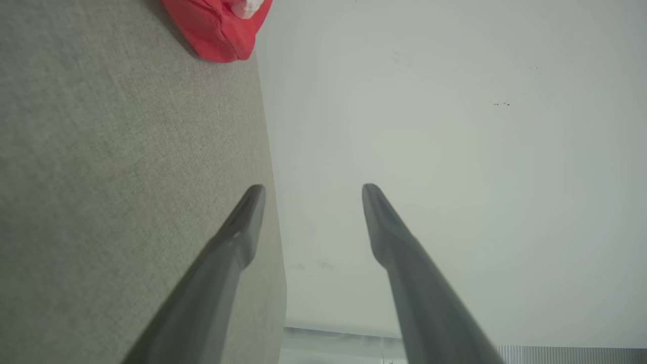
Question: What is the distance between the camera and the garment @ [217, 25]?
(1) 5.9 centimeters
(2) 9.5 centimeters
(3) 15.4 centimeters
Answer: (3) 15.4 centimeters

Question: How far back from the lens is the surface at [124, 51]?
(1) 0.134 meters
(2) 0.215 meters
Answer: (1) 0.134 meters

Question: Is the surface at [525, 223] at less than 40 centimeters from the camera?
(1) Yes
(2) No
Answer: (2) No

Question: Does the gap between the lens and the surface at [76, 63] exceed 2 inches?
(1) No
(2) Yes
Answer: (2) Yes

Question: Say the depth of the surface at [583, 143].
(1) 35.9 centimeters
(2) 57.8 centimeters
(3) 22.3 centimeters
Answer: (2) 57.8 centimeters

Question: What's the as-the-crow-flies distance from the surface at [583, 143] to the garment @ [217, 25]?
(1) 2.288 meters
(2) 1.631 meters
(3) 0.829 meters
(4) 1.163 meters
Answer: (3) 0.829 meters

